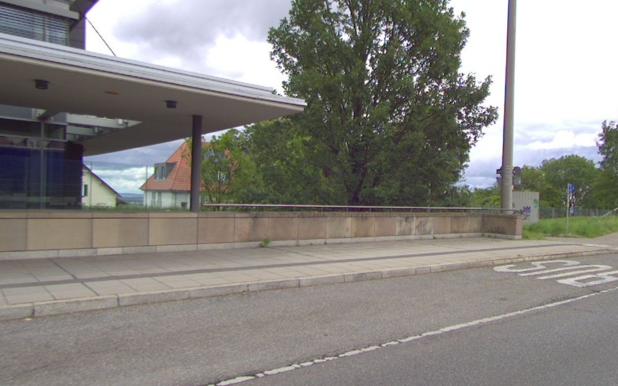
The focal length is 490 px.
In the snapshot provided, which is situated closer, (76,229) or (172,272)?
(172,272)

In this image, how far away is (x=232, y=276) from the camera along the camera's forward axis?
26.8ft

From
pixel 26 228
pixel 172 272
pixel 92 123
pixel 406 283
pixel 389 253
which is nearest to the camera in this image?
pixel 172 272

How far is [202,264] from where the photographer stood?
9.50 meters

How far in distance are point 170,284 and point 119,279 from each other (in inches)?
36.0

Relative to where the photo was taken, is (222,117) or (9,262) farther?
(222,117)

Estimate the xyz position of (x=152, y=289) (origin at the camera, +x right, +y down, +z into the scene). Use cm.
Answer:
(-223, 133, 703)

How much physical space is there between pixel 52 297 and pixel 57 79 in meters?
4.21

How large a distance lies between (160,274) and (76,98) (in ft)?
15.3

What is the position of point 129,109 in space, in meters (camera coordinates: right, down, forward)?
(-4.20, -1.87, 11.69)

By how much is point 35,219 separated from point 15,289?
3.42 meters

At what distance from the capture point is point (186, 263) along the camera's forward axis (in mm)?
9505

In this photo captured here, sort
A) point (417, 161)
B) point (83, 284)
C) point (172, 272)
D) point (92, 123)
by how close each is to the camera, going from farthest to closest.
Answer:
point (417, 161)
point (92, 123)
point (172, 272)
point (83, 284)

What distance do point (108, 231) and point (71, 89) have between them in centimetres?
288

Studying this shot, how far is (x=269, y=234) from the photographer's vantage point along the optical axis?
13.0m

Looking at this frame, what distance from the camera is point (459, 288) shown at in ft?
28.2

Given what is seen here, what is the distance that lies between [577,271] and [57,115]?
13.8 metres

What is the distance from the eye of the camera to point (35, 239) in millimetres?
9752

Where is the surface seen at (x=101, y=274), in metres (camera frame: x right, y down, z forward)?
(-3.35, 1.28, 8.01)

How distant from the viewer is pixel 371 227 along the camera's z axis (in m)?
15.4

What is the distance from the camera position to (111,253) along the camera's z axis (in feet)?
34.9

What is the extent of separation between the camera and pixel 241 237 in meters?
12.5

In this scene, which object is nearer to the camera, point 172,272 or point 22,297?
point 22,297
